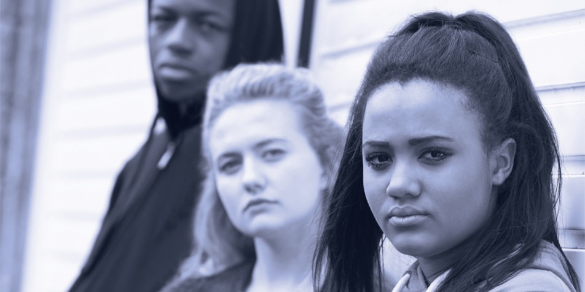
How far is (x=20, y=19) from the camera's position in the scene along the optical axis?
9.35 meters

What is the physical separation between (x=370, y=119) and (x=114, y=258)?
9.44 ft

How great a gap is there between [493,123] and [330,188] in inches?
36.9

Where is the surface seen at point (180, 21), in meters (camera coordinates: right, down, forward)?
(-0.41, -0.46, 5.90)

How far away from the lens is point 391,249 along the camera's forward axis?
156 inches

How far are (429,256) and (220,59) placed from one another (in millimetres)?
2846

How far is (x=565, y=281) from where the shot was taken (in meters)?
2.88

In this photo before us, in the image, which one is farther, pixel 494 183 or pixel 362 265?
pixel 362 265

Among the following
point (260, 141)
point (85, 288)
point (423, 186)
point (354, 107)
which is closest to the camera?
point (423, 186)

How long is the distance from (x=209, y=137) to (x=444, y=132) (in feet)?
6.68

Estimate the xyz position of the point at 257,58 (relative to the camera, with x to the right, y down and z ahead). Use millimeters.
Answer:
(-126, -317, 5836)

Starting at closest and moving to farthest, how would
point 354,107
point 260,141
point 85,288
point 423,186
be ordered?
point 423,186 → point 354,107 → point 260,141 → point 85,288

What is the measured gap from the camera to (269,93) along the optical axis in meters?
4.74

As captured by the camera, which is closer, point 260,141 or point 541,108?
point 541,108

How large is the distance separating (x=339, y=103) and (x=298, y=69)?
0.54 m

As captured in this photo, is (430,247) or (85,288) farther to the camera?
(85,288)

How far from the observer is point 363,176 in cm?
334

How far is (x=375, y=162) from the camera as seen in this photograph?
3182mm

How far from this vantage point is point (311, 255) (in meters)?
4.57

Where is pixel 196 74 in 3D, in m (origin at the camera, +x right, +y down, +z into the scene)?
(-0.35, -0.26, 5.95)

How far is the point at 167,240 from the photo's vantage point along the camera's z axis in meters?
5.69

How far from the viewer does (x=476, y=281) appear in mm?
2926

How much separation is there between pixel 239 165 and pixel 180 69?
1.34 metres
